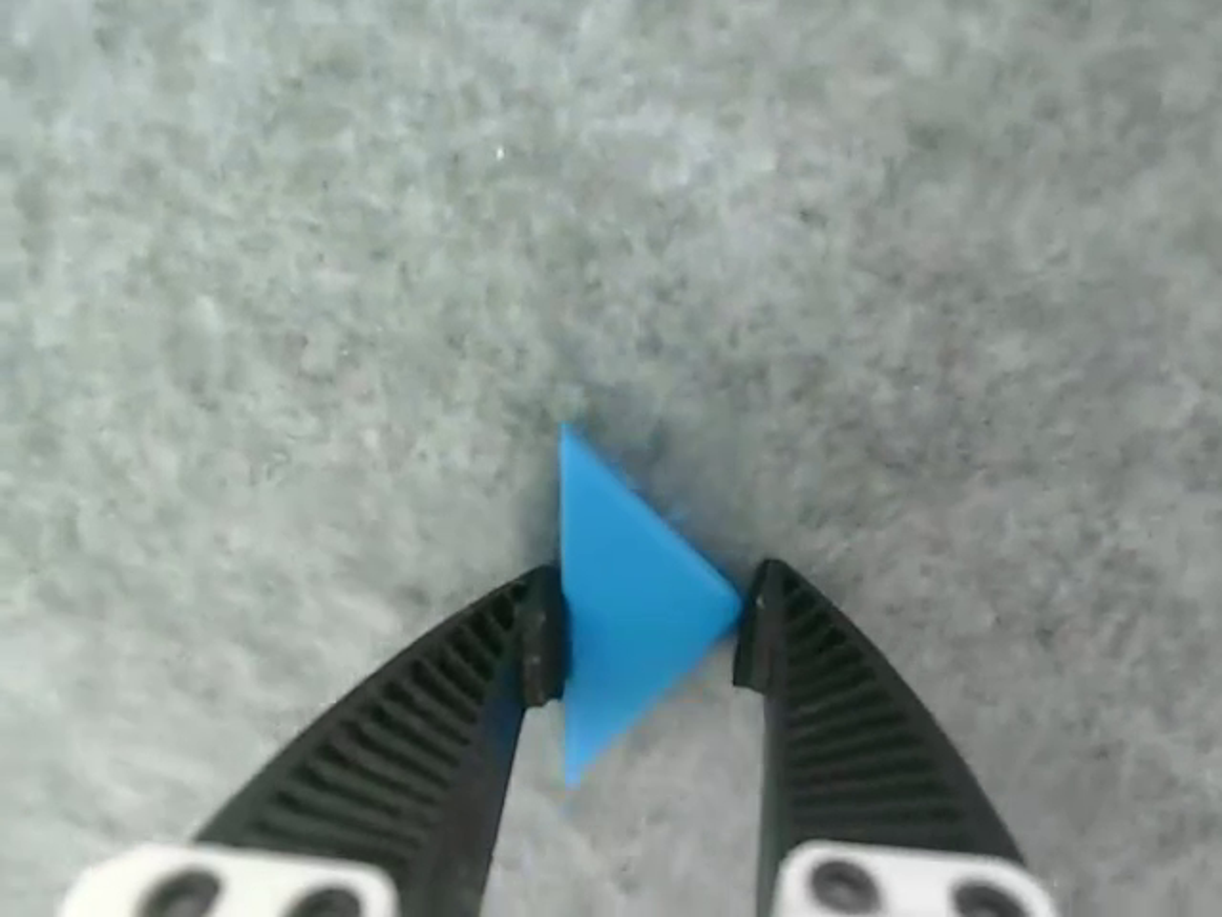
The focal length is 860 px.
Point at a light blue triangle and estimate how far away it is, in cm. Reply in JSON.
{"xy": [623, 556], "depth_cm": 11.4}
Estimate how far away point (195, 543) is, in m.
0.119
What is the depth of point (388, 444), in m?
0.117
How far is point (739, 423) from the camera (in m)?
0.117
